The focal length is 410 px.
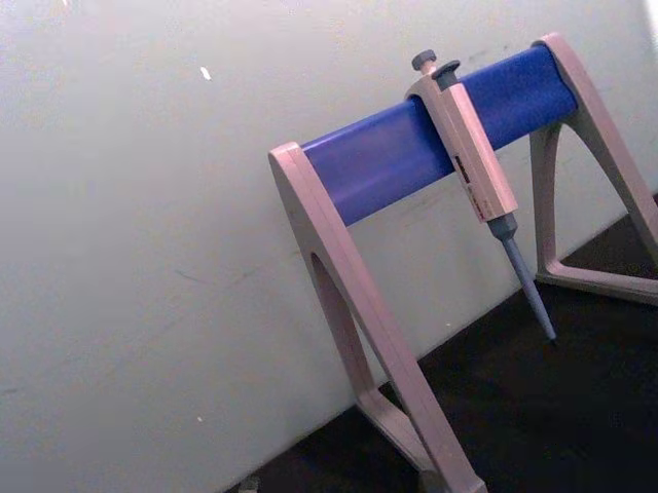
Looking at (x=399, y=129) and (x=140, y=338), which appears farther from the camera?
(x=140, y=338)

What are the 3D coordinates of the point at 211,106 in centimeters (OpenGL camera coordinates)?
(-10.2, 11.5, -34.6)

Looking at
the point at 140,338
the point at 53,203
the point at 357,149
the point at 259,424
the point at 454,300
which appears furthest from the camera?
the point at 454,300

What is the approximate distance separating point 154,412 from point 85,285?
0.135m

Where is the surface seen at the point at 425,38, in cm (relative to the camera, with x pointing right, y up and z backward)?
(9.4, 20.1, -40.1)

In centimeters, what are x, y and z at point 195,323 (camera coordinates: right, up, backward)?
(-12.4, -7.6, -37.3)

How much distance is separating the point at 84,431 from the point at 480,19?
0.552 meters

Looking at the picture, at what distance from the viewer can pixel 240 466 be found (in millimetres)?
409

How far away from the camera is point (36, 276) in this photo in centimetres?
32.5

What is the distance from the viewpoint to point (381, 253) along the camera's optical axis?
41.8 centimetres

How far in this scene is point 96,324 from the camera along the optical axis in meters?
0.345

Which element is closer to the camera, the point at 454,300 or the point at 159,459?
the point at 159,459

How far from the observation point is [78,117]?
0.315 meters

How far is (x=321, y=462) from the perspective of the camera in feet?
1.129

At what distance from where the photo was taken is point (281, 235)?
38.6 cm

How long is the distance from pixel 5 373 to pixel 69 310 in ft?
0.226

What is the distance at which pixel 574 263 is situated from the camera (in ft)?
1.425

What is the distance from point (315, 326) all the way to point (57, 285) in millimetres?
230

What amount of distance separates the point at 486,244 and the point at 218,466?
368mm

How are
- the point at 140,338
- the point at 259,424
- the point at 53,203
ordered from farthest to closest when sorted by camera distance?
the point at 259,424, the point at 140,338, the point at 53,203

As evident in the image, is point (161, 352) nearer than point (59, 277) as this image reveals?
No

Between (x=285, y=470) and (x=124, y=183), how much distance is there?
0.282 metres

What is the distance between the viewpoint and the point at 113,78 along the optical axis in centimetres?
31.8
